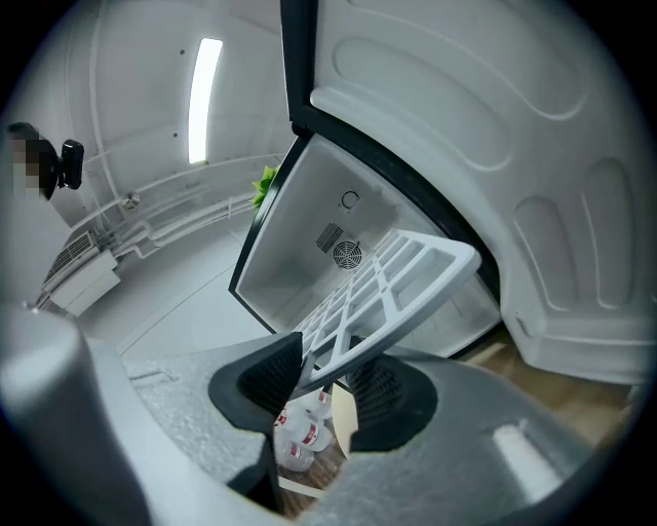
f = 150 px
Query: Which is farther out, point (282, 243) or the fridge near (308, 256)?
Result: The more distant is the fridge near (308, 256).
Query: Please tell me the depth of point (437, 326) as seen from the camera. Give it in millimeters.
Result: I'd say 289 millimeters.
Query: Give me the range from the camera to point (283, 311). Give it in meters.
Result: I'd estimate 0.398 meters.
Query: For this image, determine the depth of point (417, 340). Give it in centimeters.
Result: Somewhere near 31.0 centimeters.
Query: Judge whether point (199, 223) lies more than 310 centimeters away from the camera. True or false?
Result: false
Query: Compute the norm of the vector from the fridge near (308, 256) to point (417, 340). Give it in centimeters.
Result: I'd say 38.8 centimeters.
